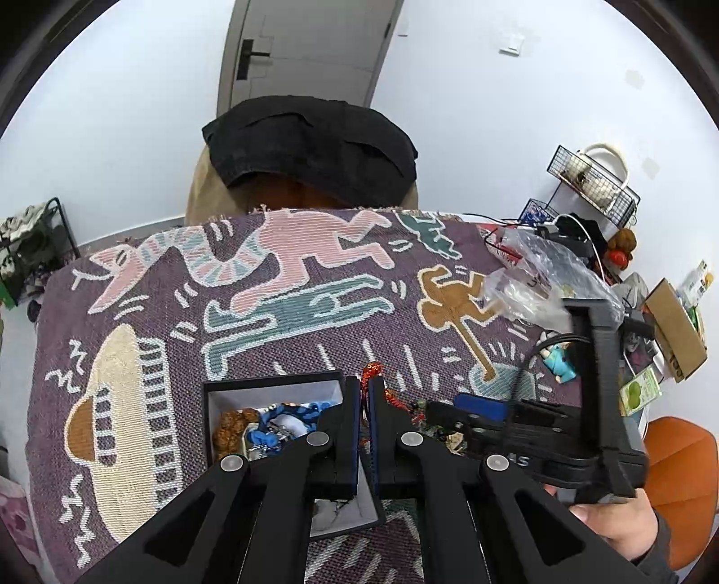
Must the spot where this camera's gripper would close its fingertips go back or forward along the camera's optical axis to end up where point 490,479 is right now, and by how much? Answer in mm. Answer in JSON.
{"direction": "back", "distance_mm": 73}

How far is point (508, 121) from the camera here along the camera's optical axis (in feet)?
2.328

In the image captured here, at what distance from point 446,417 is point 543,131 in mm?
953

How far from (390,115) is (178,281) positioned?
56.87 inches

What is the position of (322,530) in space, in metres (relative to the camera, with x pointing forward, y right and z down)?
(0.144, -0.027, 0.149)

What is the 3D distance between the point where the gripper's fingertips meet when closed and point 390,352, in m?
0.164

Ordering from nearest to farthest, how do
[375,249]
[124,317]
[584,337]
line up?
[584,337], [124,317], [375,249]

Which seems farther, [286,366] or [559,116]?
[559,116]

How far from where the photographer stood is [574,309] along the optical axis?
123 mm

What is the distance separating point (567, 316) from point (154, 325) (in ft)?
1.697

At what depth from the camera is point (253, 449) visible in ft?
0.545

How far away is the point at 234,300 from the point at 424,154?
117.9cm

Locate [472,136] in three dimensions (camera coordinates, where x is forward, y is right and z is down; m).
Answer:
(0.863, 0.436, -0.692)

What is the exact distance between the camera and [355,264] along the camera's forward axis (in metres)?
0.372

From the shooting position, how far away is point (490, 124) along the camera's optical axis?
0.775 meters

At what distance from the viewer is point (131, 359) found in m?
0.203

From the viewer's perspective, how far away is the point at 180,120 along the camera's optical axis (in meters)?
0.903

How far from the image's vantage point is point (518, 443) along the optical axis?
0.407ft

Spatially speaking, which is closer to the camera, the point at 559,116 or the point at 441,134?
the point at 559,116

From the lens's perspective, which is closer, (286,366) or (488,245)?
(286,366)

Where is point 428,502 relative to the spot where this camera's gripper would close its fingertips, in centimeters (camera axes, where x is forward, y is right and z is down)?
(-7.6, 1.6, 1.1)

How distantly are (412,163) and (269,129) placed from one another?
33.6 centimetres

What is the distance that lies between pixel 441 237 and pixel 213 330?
1.302ft

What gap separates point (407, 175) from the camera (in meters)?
0.560

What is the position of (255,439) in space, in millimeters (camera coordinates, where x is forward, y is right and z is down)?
(170, -75, 89)

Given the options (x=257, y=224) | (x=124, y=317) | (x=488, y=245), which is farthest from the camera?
(x=488, y=245)

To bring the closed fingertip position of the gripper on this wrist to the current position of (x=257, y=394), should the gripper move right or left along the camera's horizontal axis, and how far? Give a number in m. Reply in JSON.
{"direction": "left", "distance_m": 0.076}
